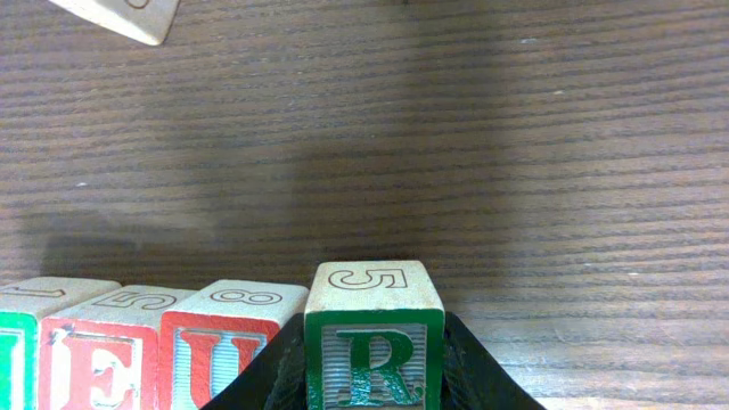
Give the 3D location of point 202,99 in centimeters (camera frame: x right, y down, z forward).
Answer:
(-5.1, -3.3, 11.3)

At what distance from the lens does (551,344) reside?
11.2 centimetres

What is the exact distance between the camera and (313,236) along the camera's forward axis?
0.114 m

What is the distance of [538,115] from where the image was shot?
0.108 m

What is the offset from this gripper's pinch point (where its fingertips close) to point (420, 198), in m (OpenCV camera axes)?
(0.017, -0.036, 0.016)

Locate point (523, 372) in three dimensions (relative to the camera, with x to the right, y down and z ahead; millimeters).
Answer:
(48, 51, 113)

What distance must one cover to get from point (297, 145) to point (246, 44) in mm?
34

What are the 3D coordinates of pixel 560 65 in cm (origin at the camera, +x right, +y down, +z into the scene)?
(5.6, -4.1, 10.7)

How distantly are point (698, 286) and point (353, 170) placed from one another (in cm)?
10.8

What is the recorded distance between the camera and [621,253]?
4.29 inches

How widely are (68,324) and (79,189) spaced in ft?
0.160

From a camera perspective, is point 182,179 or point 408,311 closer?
point 408,311

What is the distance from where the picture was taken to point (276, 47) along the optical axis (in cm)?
11.1

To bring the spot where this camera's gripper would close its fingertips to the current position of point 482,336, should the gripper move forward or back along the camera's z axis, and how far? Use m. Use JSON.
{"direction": "forward", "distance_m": 0.018}

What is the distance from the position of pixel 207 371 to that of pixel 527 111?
0.360 feet

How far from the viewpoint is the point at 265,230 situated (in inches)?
4.52

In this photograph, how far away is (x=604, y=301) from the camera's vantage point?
11.0 centimetres

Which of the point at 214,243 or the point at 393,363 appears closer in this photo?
the point at 393,363

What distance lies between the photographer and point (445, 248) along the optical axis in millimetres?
112

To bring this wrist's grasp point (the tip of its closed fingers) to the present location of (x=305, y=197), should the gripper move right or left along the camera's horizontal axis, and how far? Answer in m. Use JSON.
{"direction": "left", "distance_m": 0.018}

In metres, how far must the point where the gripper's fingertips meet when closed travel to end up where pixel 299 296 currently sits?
0.022

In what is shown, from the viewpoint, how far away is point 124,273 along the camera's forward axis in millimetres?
118

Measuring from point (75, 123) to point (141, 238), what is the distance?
42 mm

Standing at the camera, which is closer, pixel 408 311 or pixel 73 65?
pixel 408 311

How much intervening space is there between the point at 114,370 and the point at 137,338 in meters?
0.010
